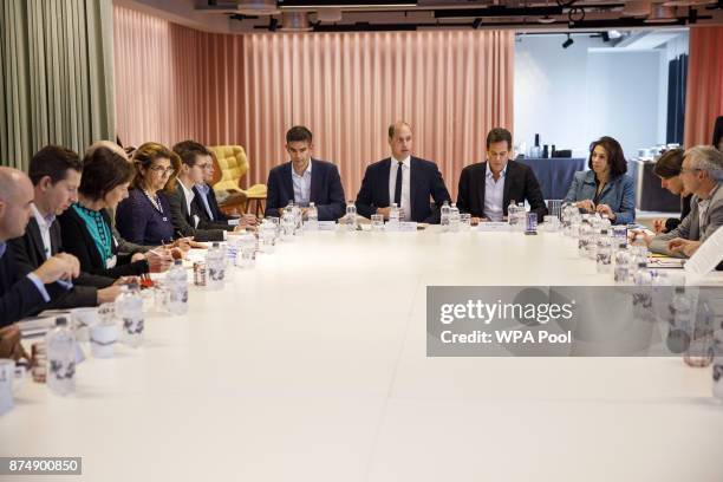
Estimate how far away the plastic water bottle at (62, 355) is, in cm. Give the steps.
Edge pixels: (61, 316), (60, 393)
Physical span ≈ 20.1 cm
Span in pixels = √((61 − 60)² + (393 − 316)²) = 77 px
Focal length ≈ 920 px
Distance = focal length × physical span ÷ span in pixels = 920 × 20.1 ÷ 77 = 240.2 cm
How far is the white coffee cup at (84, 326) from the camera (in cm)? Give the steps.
Edge pixels: (83, 307), (83, 342)
Physical span ≈ 11.3 cm
Span in pixels = 342 − 307 = 35 px
Distance = focal length × physical span ÷ span in pixels = 920 × 11.3 ÷ 35 = 297.0 cm
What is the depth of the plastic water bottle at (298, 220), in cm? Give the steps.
Edge pixels: (297, 204), (297, 232)
Physical span ≈ 19.1 cm
Span in pixels = 232 − 204 = 28 px
Distance = focal length × physical span ÷ span in pixels = 920 × 19.1 ÷ 28 = 627.6 cm
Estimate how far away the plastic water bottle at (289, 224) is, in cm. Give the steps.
Edge pixels: (286, 207), (290, 240)
Physical span ≈ 20.6 cm
Span in pixels = √((290 − 286)² + (240 − 207)²) = 33 px
Distance = focal length × physical span ÷ span in pixels = 920 × 20.6 ÷ 33 = 574.3 cm
